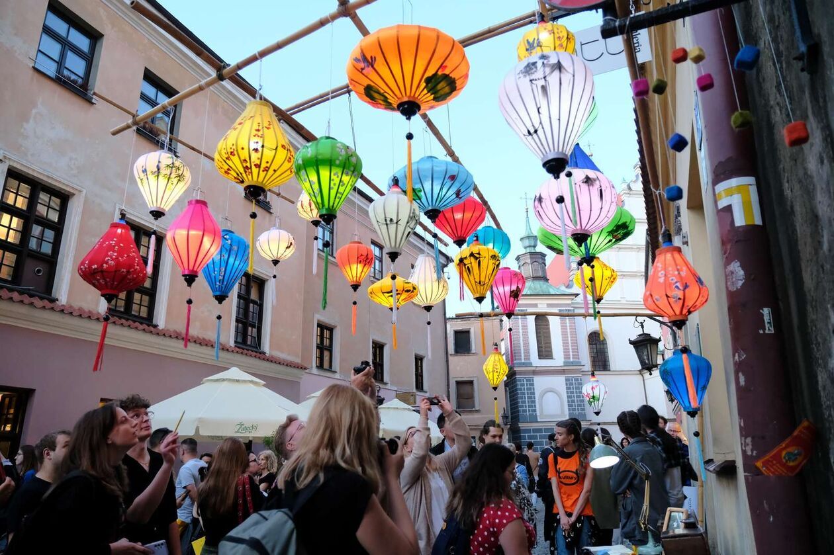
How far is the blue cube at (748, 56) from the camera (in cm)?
159.0
